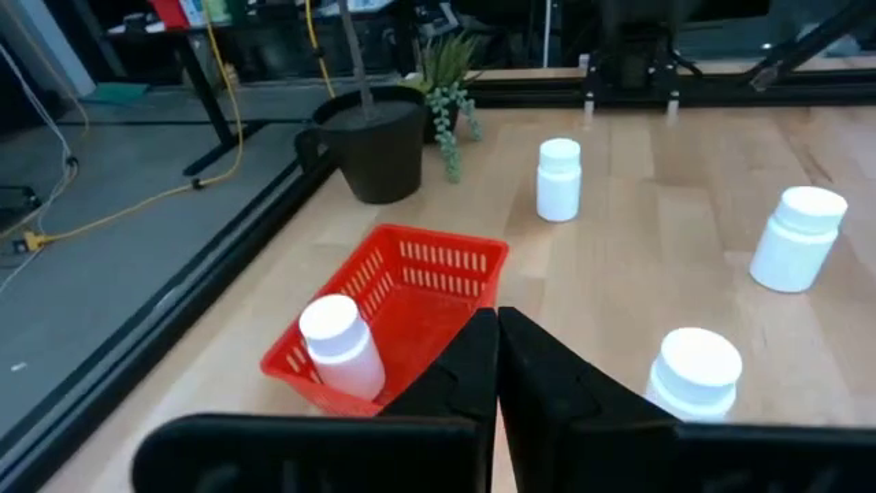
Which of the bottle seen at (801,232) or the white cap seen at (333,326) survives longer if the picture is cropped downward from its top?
the white cap
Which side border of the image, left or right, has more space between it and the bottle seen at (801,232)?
left
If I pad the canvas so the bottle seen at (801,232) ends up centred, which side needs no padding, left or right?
left
